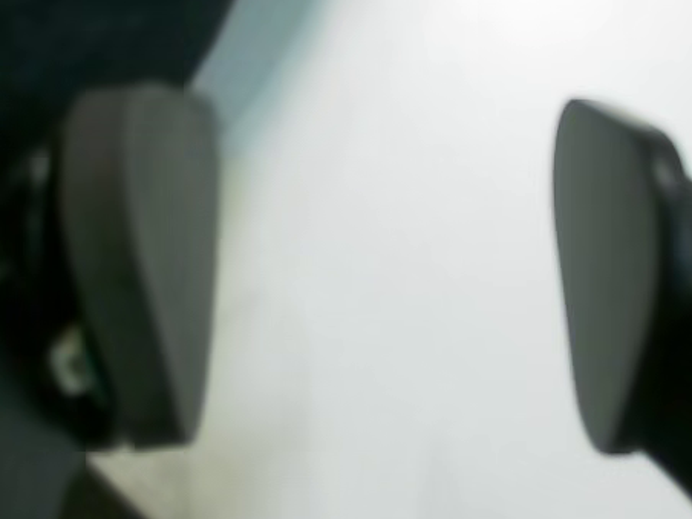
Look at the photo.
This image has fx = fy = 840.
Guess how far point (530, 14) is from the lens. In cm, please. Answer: 18.3 cm.
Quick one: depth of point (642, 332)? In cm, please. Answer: 8.0 cm.
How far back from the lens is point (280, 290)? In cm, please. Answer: 17.9 cm.
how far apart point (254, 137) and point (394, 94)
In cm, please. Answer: 3.2 cm.
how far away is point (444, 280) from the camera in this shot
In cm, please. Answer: 17.4 cm.
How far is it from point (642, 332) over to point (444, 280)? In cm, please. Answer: 9.4 cm.
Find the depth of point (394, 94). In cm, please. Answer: 18.4 cm.
